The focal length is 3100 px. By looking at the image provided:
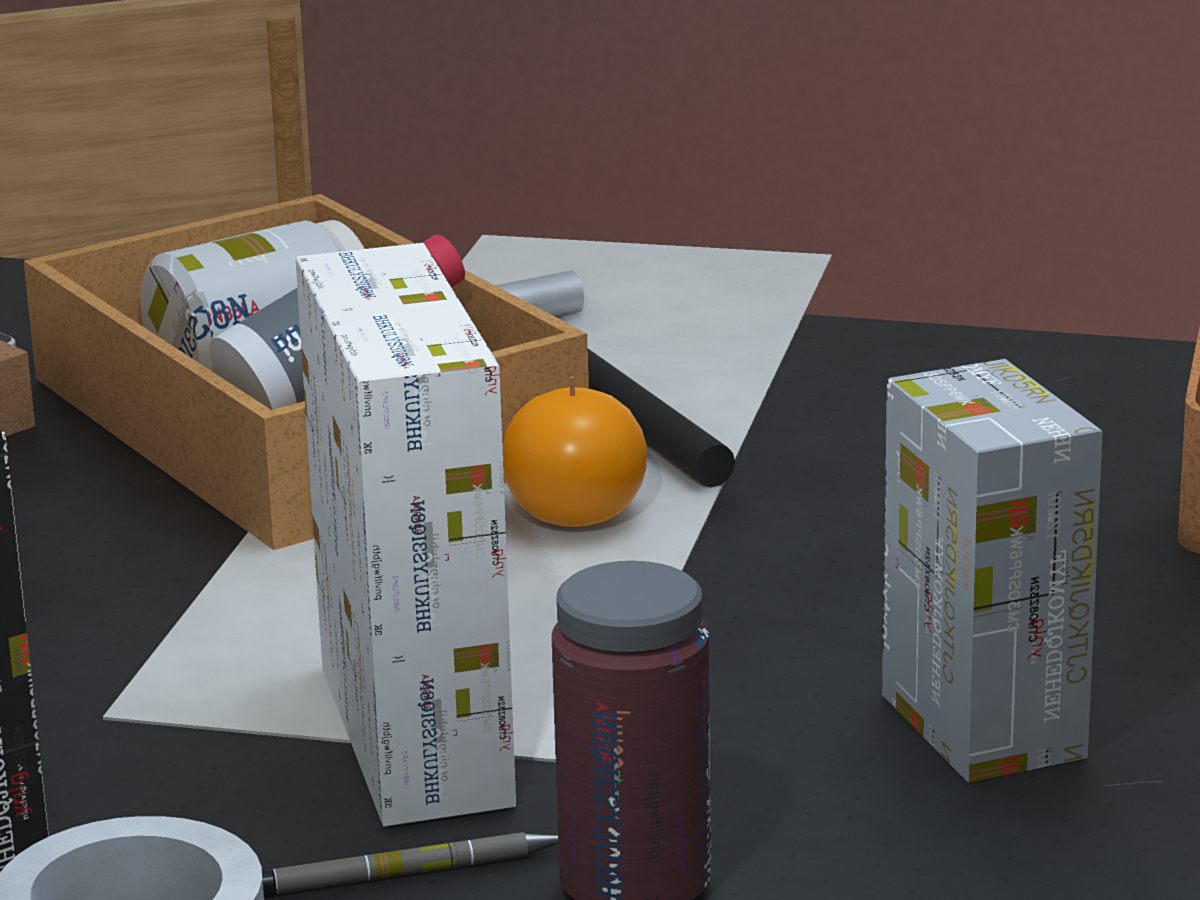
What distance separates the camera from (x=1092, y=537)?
136.1cm

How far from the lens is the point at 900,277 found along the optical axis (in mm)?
4613

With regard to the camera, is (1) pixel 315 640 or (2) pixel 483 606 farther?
(1) pixel 315 640

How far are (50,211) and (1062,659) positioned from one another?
5.747 ft

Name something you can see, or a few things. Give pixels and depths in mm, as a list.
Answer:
- pen (403, 862): 1321 mm

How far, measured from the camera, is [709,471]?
1681mm

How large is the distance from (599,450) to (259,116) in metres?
1.45

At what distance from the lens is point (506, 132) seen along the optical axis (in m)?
5.31

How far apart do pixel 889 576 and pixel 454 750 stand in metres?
0.23

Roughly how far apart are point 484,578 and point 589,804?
116mm

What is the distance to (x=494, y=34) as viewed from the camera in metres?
5.88

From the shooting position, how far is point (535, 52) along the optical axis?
575.8 cm

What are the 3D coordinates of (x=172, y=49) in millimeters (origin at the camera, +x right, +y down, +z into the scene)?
(-403, -378, 2923)

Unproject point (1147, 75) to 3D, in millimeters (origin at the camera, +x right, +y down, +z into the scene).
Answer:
(978, -669, 5533)

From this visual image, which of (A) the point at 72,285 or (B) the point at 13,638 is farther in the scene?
(A) the point at 72,285

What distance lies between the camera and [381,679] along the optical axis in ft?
4.37

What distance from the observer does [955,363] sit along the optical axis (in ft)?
6.07

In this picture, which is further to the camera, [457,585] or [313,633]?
[313,633]
